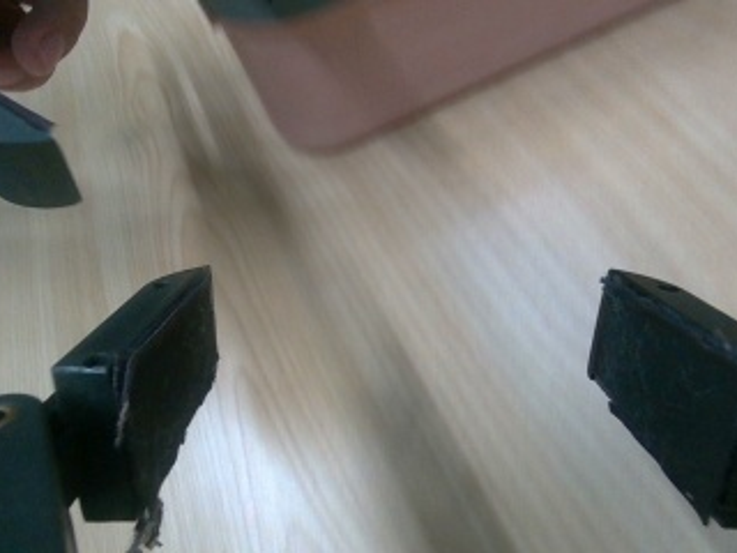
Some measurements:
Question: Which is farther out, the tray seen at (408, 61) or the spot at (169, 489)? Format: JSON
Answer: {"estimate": "tray seen at (408, 61)"}

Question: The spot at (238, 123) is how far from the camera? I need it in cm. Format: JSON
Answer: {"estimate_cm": 25.8}

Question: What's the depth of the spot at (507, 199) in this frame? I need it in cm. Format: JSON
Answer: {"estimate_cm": 20.9}

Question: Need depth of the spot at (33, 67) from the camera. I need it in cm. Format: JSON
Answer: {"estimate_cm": 17.0}

